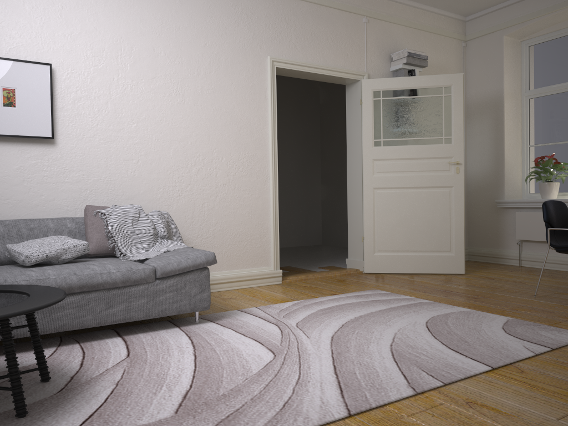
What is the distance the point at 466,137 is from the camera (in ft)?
21.5

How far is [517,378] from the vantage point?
2.27m

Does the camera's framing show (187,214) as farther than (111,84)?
Yes

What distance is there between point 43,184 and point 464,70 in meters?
5.21

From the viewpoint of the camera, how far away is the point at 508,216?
6062 millimetres

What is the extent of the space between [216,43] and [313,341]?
118 inches

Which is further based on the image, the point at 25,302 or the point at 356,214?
the point at 356,214

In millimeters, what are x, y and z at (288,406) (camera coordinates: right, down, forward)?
(-62, 776, 1973)

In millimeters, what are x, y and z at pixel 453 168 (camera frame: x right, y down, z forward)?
(1618, -488, 5308)

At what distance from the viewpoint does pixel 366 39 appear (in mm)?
5571

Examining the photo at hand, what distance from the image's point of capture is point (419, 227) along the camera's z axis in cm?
539

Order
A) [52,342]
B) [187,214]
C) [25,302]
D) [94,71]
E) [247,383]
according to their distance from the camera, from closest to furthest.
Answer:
[25,302] < [247,383] < [52,342] < [94,71] < [187,214]

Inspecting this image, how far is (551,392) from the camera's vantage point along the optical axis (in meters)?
2.10

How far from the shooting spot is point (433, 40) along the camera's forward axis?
6170mm

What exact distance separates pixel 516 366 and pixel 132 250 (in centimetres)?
261

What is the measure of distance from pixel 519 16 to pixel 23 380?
612cm

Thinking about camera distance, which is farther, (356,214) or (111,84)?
(356,214)

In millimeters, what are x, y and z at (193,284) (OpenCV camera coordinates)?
(-734, 471, 3269)

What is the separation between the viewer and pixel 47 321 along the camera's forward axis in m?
2.79

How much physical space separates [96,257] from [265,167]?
6.01 ft

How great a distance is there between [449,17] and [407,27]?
777 millimetres

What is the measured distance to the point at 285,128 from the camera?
29.3 feet

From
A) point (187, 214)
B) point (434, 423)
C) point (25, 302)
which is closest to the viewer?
point (434, 423)
